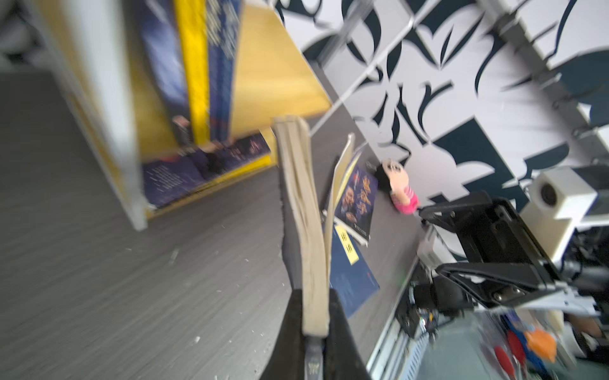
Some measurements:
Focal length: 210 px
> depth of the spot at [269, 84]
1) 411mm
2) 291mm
2
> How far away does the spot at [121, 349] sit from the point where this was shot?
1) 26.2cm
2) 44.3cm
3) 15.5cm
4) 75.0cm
1
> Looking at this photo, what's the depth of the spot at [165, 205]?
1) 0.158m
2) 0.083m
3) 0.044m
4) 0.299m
4
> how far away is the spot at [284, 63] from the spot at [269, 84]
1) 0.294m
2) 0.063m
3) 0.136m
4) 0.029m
2
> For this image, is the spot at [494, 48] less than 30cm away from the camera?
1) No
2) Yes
1
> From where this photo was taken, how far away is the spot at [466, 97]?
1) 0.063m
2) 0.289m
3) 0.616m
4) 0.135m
3
